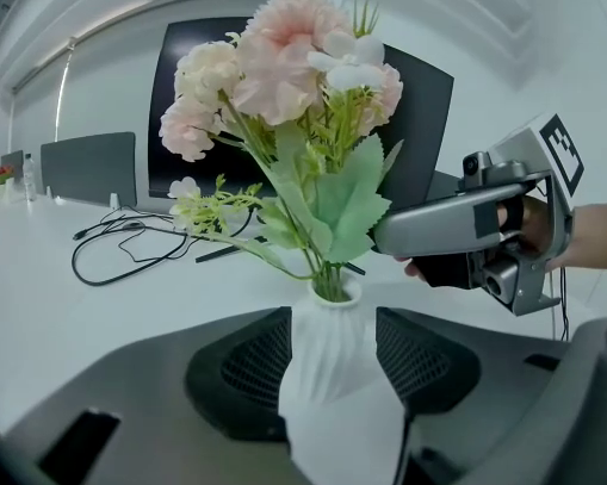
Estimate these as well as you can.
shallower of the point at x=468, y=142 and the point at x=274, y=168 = The point at x=274, y=168.
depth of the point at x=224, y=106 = 93 mm.
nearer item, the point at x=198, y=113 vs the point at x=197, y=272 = The point at x=198, y=113.
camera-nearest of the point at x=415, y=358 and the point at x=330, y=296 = The point at x=415, y=358.
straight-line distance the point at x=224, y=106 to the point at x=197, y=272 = 293 mm.
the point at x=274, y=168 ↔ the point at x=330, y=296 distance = 86 mm.
